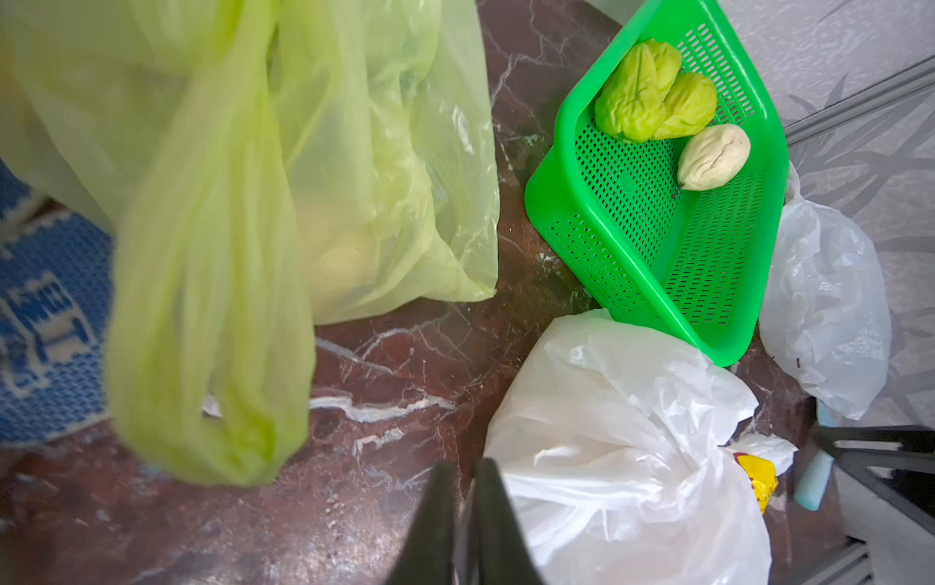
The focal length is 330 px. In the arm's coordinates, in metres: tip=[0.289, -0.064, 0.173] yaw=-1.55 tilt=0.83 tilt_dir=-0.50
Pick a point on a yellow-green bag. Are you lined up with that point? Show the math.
Yellow-green bag: pixel (271, 139)
Where the gripper would land if lowered vertically: (360, 415)
Error right in the picture ≈ -0.057 m
Error up in the picture ≈ 0.077 m
Picture right, in the arm's axes = (cos(yaw), sin(yaw)) = (cos(-1.55), sin(-1.55)) = (0.021, -1.000)
Picture up, in the arm's axes = (-sin(yaw), cos(yaw)) = (1.000, 0.021)
Move = error right · picture right + error up · picture up = -0.057 · (0.021, -1.000) + 0.077 · (1.000, 0.021) = (0.076, 0.059) m
Target = tip + move = (0.289, -0.064) + (0.076, 0.059) = (0.365, -0.005) m
Distance to move = √(0.076² + 0.059²) = 0.096 m
Lined up (within 0.02 m)? 0.096 ≥ 0.02, so no
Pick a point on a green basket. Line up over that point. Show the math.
Green basket: pixel (670, 259)
Where the gripper would land if lowered vertically: (360, 415)
Error right in the picture ≈ 0.365 m
Error up in the picture ≈ 0.154 m
Picture right, in the arm's axes = (cos(yaw), sin(yaw)) = (cos(-1.55), sin(-1.55)) = (0.021, -1.000)
Picture up, in the arm's axes = (-sin(yaw), cos(yaw)) = (1.000, 0.021)
Move = error right · picture right + error up · picture up = 0.365 · (0.021, -1.000) + 0.154 · (1.000, 0.021) = (0.162, -0.362) m
Target = tip + move = (0.289, -0.064) + (0.162, -0.362) = (0.451, -0.426) m
Distance to move = √(0.162² + (-0.362)²) = 0.397 m
Lined up to begin with (within 0.02 m)? 0.397 ≥ 0.02, so no
